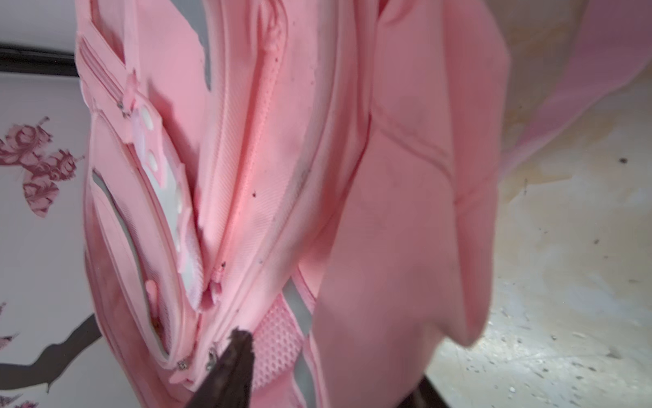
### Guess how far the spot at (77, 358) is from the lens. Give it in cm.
roughly 55.0 centimeters

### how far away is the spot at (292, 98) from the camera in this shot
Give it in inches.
roughly 3.5 inches

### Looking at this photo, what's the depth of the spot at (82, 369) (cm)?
roughly 55.3 centimeters

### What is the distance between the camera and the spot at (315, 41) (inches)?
roughly 3.1 inches

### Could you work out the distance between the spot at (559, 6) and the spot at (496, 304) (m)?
roughly 0.136 meters

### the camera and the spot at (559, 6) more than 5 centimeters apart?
yep

